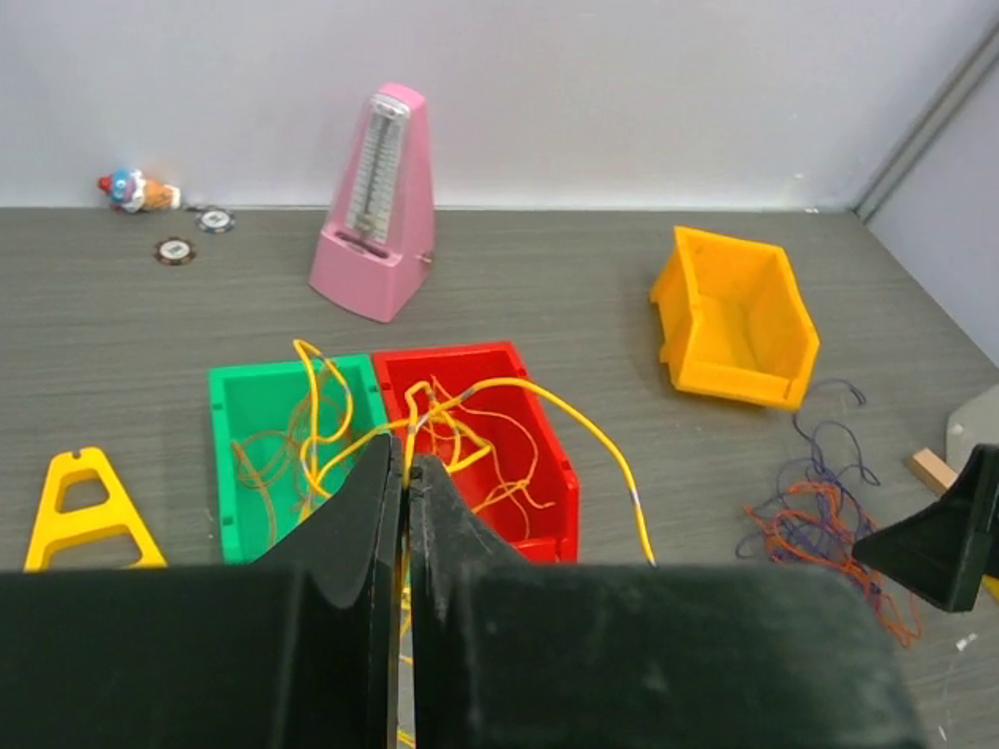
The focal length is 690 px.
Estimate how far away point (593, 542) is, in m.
0.543
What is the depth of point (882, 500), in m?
0.618
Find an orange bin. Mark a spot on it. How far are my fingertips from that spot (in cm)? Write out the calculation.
Where the fingertips would meet: pixel (405, 465), depth ≈ 14.9 cm
Orange bin: pixel (738, 331), depth ≈ 73.2 cm
Forward = object depth - fingertip depth = 73.2 - 14.9 = 58.3 cm
Right of the fingertips ≈ 34.6 cm
Down from the fingertips ≈ -7.2 cm
Distance = √(forward² + right² + down²) = √(58.3² + 34.6² + (-7.2)²) = 68.2 cm
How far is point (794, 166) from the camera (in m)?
0.887
